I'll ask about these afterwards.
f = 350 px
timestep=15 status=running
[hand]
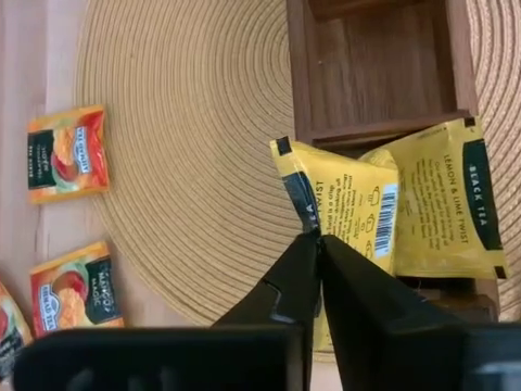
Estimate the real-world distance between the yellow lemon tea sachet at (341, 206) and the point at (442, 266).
About 0.061 m
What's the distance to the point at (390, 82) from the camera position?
About 0.192 m
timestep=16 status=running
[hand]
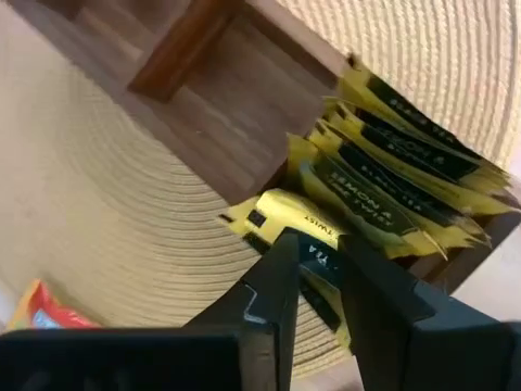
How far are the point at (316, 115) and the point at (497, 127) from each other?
About 0.094 m
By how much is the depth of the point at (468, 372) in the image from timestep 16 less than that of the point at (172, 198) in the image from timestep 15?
0.199 m
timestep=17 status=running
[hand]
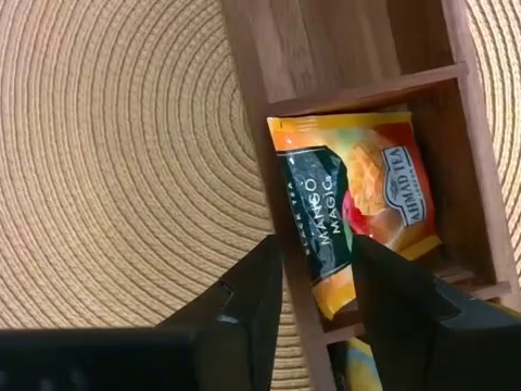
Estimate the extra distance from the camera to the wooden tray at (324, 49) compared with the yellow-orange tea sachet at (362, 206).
About 0.024 m
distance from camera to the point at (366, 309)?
About 0.091 m
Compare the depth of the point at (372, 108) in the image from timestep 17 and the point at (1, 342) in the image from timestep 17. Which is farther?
The point at (372, 108) in the image from timestep 17
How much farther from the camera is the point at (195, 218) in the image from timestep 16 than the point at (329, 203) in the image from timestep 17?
0.089 m
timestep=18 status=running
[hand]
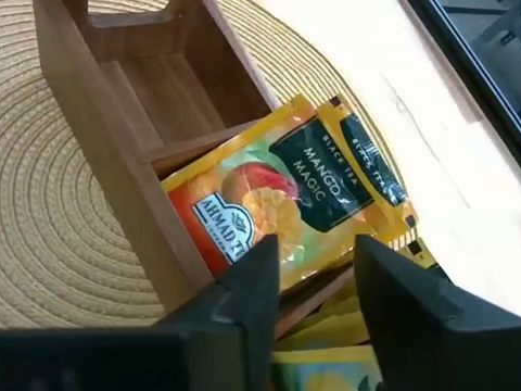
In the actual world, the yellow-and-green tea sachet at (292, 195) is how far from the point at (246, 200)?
About 0.018 m
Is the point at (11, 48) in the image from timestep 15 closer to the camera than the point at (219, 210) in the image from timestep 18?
No
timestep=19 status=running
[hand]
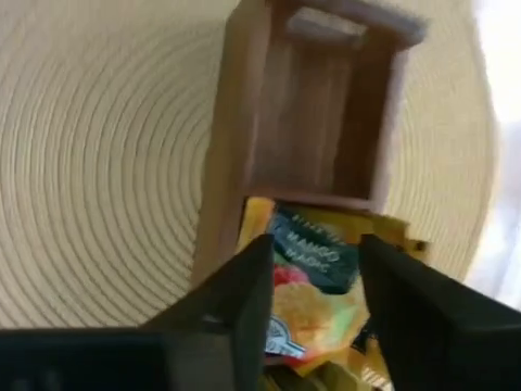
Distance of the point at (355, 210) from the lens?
About 0.161 m
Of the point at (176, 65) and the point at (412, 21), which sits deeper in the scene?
The point at (176, 65)
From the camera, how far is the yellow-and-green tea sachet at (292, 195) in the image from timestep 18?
About 0.139 m
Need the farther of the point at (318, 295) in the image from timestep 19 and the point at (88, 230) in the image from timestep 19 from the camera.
The point at (88, 230) in the image from timestep 19
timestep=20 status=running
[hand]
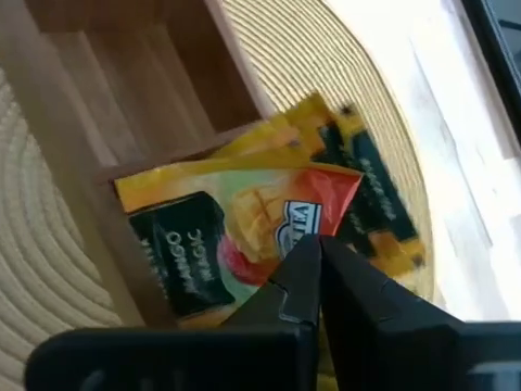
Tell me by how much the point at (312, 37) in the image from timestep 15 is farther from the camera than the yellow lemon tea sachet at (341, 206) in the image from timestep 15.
About 0.067 m
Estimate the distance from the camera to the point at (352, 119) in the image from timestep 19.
About 0.191 m
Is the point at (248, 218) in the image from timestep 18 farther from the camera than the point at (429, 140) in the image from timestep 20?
No
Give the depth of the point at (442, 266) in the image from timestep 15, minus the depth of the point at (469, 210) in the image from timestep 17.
0.022 m
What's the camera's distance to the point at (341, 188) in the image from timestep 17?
About 0.124 m
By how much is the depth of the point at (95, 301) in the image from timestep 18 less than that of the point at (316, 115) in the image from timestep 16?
0.034 m
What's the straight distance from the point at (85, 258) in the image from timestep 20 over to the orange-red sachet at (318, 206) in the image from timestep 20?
About 0.097 m
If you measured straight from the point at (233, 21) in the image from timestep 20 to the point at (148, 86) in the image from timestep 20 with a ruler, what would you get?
About 0.078 m
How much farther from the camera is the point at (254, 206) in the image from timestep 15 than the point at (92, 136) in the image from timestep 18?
0.069 m
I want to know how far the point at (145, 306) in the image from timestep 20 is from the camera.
About 0.103 m
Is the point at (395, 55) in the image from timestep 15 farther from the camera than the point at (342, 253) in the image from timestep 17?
Yes
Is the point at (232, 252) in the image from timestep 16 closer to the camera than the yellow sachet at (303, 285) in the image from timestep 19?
No
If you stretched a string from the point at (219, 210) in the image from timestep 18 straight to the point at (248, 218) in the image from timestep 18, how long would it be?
About 0.012 m
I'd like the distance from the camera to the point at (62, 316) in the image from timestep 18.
About 0.144 m
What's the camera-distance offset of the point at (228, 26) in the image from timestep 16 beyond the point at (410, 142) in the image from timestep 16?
About 0.079 m
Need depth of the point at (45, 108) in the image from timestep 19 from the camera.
About 0.163 m
